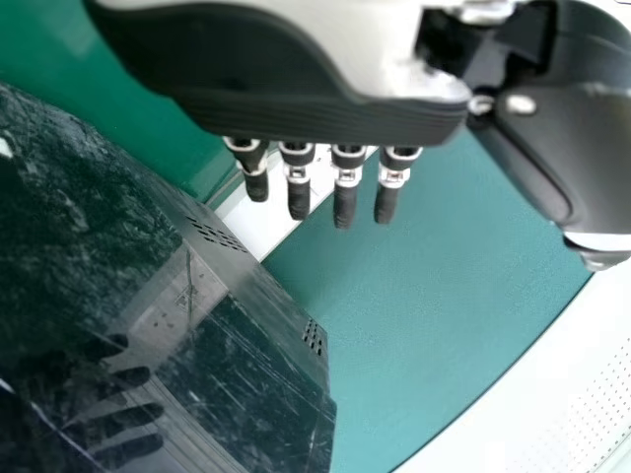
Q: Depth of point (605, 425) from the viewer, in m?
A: Roughly 0.681 metres
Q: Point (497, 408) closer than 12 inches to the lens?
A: No
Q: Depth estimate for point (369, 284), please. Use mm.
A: Roughly 743 millimetres
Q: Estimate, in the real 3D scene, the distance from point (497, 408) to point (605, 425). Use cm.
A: Roughly 30.7 centimetres
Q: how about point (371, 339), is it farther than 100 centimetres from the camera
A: No
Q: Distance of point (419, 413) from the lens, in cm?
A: Roughly 74.3 centimetres
